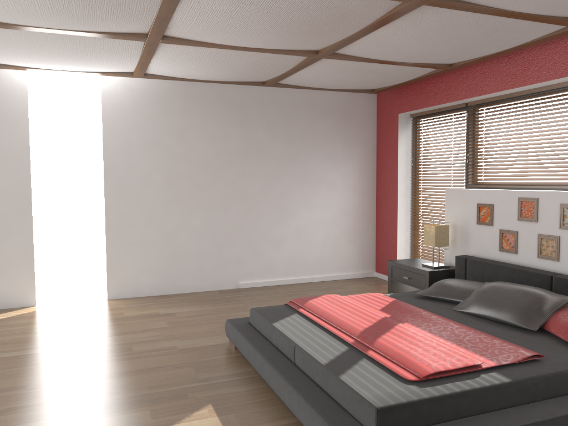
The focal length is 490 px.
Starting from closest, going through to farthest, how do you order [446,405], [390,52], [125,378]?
1. [446,405]
2. [125,378]
3. [390,52]

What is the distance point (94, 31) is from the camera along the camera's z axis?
3.54 metres

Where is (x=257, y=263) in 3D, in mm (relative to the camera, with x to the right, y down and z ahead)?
(-322, 619, 6003)

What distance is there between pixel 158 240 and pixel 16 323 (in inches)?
64.2

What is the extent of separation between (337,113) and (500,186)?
7.57 ft

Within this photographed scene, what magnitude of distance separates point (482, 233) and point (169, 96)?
3592mm

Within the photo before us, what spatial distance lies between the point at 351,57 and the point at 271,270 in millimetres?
2832

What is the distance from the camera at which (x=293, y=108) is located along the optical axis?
6.05 meters

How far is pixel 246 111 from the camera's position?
19.1 feet

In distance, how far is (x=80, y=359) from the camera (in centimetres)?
360

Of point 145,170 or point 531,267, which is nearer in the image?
point 531,267

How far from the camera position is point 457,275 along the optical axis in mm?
4703

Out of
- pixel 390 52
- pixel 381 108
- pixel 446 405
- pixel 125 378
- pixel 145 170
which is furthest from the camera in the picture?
pixel 381 108

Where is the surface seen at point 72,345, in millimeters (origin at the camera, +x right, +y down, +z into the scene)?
(-1671, 1052, 3895)

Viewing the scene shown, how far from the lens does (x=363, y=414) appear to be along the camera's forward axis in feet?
7.32

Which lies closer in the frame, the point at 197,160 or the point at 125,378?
the point at 125,378

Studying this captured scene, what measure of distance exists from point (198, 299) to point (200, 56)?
2589mm

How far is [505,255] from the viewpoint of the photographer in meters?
4.39

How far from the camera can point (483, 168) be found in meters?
5.06

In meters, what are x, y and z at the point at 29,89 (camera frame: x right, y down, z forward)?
(-2.67, -1.29, 5.16)

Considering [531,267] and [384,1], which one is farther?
[531,267]

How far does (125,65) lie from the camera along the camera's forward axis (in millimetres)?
4505

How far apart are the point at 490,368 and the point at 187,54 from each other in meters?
3.24
